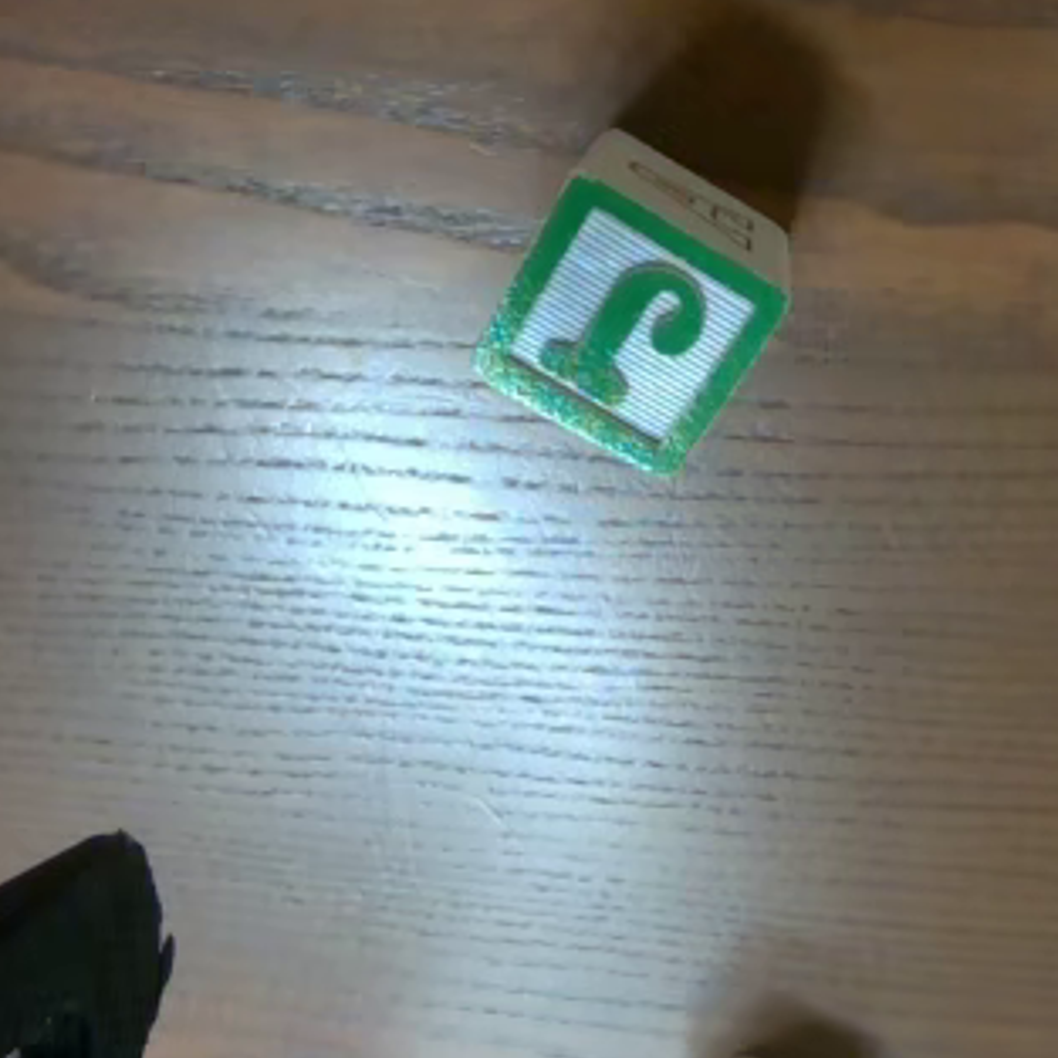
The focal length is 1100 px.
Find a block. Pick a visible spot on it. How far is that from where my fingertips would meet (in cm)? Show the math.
Where the fingertips would meet: pixel (673, 915), depth ≈ 9.5 cm
Block: pixel (643, 302), depth ≈ 13.1 cm
Ahead = object depth - fingertip depth = 13.1 - 9.5 = 3.6 cm
Right of the fingertips ≈ -0.4 cm
Down from the fingertips ≈ -6.0 cm
Straight-line distance = √(ahead² + right² + down²) = √(3.6² + (-0.4)² + (-6.0)²) = 7.0 cm
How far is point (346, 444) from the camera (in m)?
0.177
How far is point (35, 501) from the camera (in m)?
0.187
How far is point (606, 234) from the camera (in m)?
0.127
